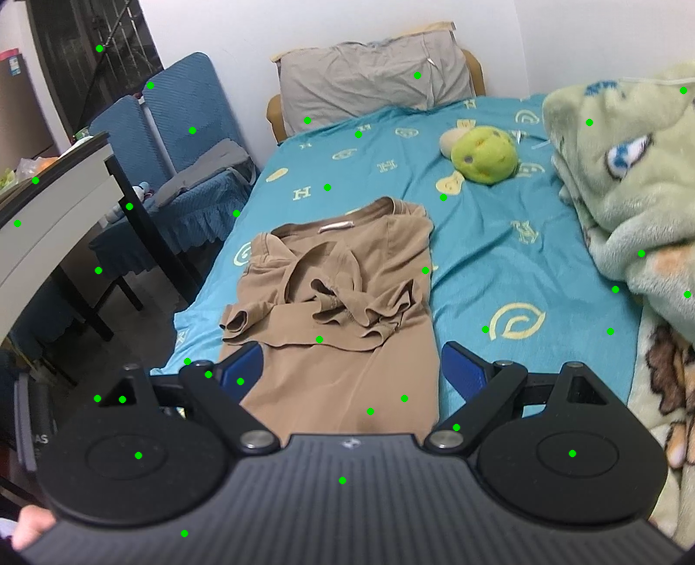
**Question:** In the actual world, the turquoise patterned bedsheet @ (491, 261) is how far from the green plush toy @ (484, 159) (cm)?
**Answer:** 24.5 cm.

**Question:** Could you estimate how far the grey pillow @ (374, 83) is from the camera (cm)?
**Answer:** 94.6 cm.

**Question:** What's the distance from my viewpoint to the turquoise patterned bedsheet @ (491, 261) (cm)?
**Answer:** 39.0 cm.

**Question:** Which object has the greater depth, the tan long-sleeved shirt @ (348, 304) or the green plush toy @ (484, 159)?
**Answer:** The green plush toy.

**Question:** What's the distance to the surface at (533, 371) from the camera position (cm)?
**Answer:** 26.0 cm.

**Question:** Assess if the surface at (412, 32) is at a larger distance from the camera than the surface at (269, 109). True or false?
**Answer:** False.

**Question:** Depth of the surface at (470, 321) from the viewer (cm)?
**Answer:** 32.6 cm.

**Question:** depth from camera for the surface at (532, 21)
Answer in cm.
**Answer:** 81.8 cm.

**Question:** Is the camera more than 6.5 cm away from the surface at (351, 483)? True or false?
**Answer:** False.

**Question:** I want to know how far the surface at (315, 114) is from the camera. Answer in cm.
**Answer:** 101.5 cm.

